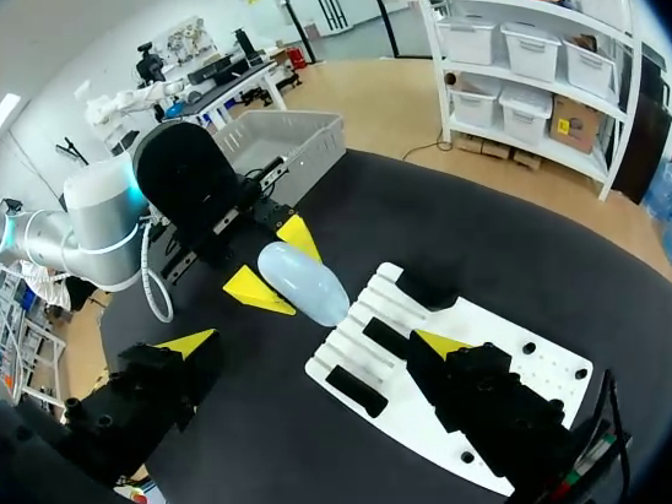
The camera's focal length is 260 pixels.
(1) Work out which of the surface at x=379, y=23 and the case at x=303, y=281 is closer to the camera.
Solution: Pretty sure it's the case at x=303, y=281.
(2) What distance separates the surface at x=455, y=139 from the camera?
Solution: It's roughly 1.46 m from the lens.
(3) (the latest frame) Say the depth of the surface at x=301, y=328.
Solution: The surface at x=301, y=328 sits about 0.30 m away.
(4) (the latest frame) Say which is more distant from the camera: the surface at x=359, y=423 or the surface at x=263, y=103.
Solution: Looks like the surface at x=263, y=103.
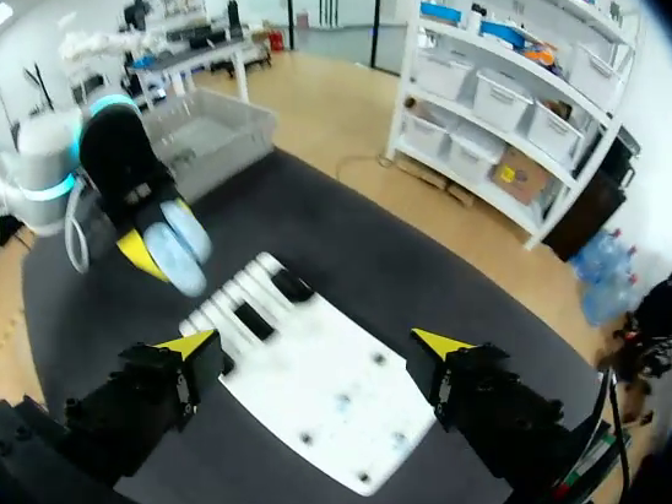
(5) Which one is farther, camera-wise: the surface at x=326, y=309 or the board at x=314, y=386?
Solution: Probably the surface at x=326, y=309.
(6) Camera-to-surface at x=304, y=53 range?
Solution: 3.16 m from the camera.
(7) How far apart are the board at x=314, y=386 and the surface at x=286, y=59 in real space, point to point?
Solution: 4.02 m or so.
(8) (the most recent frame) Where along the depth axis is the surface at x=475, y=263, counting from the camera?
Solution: Close to 1.25 m.
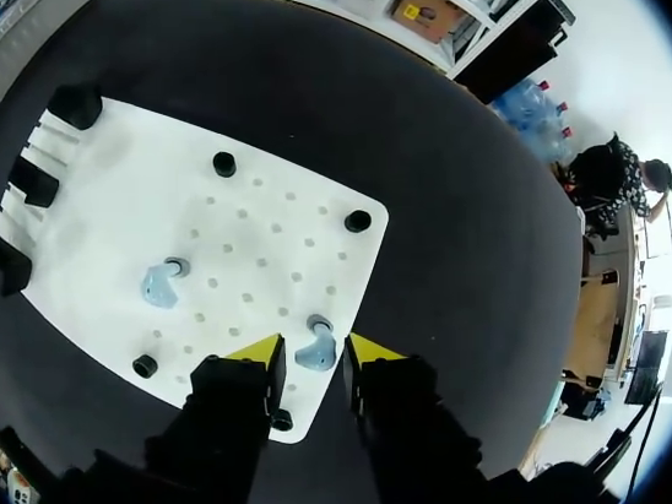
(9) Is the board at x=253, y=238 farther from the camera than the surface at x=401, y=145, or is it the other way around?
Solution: Looks like the surface at x=401, y=145.
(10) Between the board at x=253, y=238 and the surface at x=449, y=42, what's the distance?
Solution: It comes to 1.78 m.
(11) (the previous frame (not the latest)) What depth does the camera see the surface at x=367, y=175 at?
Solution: 1.57 m or so.
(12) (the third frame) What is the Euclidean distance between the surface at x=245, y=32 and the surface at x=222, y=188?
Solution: About 0.15 m.
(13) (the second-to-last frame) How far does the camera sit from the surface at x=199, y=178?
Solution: Close to 0.38 m.
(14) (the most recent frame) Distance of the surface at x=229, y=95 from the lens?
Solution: It's roughly 0.14 m from the lens.
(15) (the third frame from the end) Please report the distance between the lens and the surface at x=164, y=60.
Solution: I'd estimate 2.29 m.
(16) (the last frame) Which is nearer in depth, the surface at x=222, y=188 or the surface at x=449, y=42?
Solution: the surface at x=222, y=188
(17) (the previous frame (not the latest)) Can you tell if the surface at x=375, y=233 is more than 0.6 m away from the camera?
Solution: No.
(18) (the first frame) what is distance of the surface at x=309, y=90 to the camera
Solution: Depth: 2.72 m.
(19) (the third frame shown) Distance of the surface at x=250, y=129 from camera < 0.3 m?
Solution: Yes.
